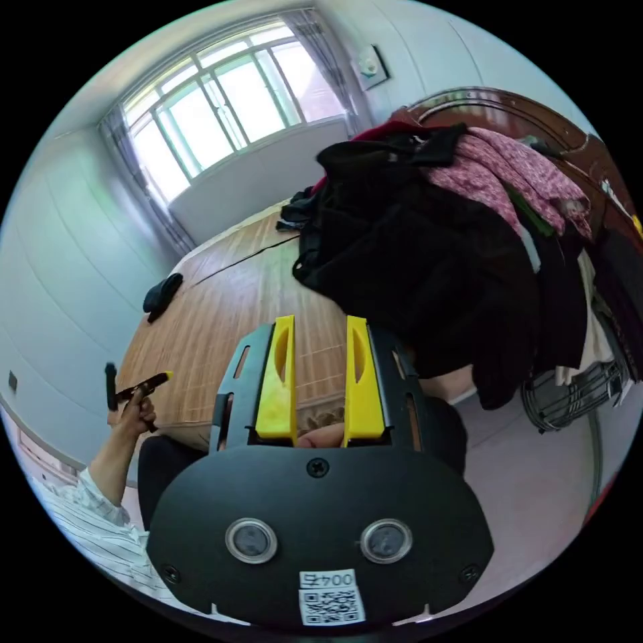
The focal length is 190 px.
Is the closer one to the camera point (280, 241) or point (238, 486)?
point (238, 486)

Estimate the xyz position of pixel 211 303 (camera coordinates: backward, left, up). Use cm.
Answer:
(-71.0, 47.6, 10.9)

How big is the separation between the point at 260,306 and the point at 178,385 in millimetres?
382

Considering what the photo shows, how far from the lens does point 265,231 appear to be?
1038 mm

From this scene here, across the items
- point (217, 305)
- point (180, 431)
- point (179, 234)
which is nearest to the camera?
point (180, 431)

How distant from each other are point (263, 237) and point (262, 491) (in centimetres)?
114.8

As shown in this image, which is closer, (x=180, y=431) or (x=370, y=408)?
(x=370, y=408)

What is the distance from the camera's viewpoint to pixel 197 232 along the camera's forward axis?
2052 mm

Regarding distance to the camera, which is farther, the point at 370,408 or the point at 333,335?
the point at 333,335

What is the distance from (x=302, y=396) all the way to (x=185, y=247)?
2851mm

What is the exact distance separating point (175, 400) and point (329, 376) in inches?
19.80

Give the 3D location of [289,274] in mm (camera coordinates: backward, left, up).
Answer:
(-634, 119, 188)

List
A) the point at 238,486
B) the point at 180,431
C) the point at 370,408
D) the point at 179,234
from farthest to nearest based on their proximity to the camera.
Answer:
the point at 179,234 → the point at 180,431 → the point at 370,408 → the point at 238,486

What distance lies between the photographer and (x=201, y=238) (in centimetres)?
212.0

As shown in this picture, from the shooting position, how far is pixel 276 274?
66.7cm

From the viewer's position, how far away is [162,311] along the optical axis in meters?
0.92

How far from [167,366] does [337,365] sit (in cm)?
66.1

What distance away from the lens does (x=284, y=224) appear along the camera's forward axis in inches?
35.46

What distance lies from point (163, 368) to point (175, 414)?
26.7 centimetres

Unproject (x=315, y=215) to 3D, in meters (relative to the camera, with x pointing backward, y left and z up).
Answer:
(-0.749, 0.035, 0.504)

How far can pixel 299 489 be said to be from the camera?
4.0 centimetres

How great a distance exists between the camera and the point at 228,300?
2.201 ft

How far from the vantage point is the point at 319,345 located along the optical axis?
0.41 m
